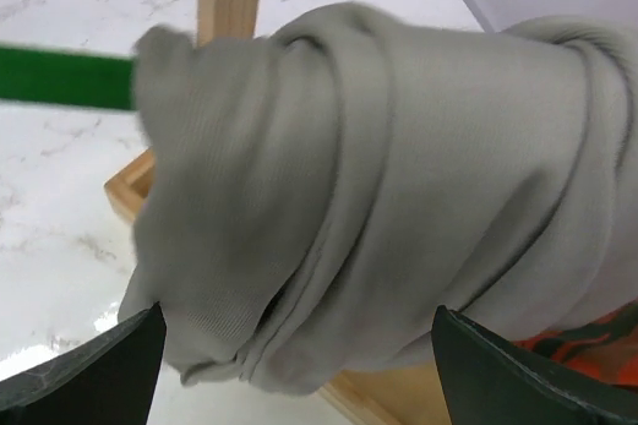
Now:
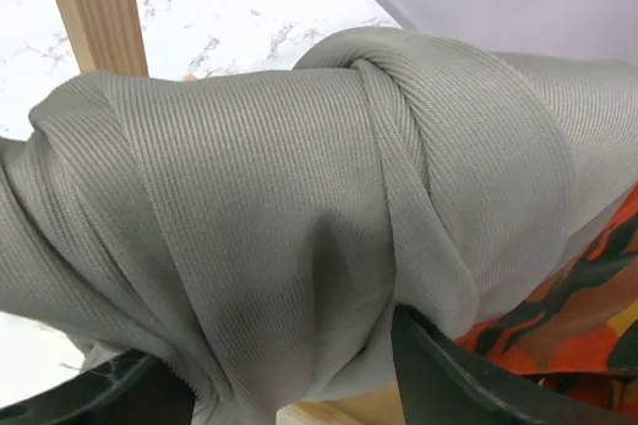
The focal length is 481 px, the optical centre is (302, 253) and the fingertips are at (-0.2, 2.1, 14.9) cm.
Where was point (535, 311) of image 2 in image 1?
[599, 332]
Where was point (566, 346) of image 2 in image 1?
out of view
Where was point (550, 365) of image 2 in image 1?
[620, 377]
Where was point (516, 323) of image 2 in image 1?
[578, 339]
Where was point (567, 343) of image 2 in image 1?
out of view
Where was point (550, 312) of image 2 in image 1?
[616, 334]
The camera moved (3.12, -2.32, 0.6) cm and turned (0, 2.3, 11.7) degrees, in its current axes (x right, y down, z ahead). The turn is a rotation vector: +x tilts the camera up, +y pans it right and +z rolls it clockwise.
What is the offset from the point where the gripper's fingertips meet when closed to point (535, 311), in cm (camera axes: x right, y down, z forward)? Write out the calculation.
In image 1: (599, 332)
Lens distortion: small
Corrected for the turn = (599, 332) rotated by (0, -2.3, -11.7) degrees = (583, 272)
Shift in x = 583 - 535 = 48 px
Pixels from centre = 583 - 302 = 281 px
Depth = (focal length * move right - pixels from centre * move ahead) / shift = (481 * 3.12 - 281 * 0.6) / 48 = (1500.72 - 168.6) / 48 = 1332.12 / 48 = 27.8 cm
Right of the camera ≈ 13.6 cm
Down from the camera ≈ 3.4 cm
Offset = (right, down, depth) - fingertips = (13.6, 3.4, 27.8) - (-0.2, 2.1, 14.9) = (13.8, 1.3, 12.9) cm
If I closed now, would that point be between the fingertips? no
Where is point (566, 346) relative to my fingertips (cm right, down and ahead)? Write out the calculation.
In image 1: out of view, so can't triangulate
Depth ≈ 21.4 cm
Right of the camera ≈ 11.9 cm
Down from the camera ≈ 4.2 cm
Offset = (right, down, depth) - fingertips = (11.9, 4.2, 21.4) - (-0.2, 2.1, 14.9) = (12.1, 2.1, 6.5) cm
If I closed now, would that point be between the fingertips? no
